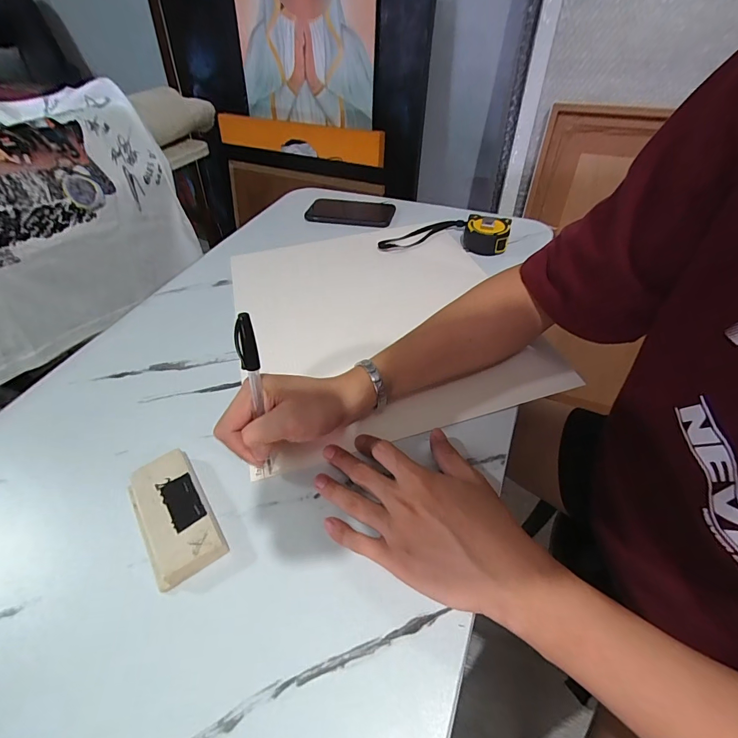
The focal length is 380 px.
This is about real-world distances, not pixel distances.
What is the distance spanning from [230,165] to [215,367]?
1.14 m

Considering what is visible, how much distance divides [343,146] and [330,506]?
1203 millimetres

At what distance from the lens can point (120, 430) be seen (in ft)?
1.25

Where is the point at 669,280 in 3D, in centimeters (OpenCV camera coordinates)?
(21.3, -6.3, 26.5)

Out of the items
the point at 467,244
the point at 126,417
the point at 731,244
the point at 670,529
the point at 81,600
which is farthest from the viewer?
the point at 467,244

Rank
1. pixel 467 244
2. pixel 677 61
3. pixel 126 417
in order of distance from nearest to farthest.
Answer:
1. pixel 126 417
2. pixel 467 244
3. pixel 677 61

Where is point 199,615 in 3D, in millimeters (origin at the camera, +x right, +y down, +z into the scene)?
(-121, 177, 274)

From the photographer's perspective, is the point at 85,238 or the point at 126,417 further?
the point at 85,238

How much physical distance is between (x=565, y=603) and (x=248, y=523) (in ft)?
0.78

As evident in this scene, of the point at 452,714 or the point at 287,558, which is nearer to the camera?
the point at 452,714

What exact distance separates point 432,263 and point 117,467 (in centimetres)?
46.9

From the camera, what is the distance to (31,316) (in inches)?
21.32

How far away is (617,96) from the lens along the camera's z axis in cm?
78.9

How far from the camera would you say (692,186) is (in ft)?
0.73

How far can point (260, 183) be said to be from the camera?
52.60 inches

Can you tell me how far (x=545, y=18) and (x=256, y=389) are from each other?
98.5 centimetres

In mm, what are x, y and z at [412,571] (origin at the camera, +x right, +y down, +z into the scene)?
(31, 142, 264)

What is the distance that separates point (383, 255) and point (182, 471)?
41.3cm

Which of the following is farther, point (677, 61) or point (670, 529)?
point (677, 61)

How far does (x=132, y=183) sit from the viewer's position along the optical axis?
2.037 ft

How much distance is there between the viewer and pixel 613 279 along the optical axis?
0.30 m

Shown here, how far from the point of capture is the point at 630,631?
0.724 ft

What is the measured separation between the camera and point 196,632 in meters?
0.27
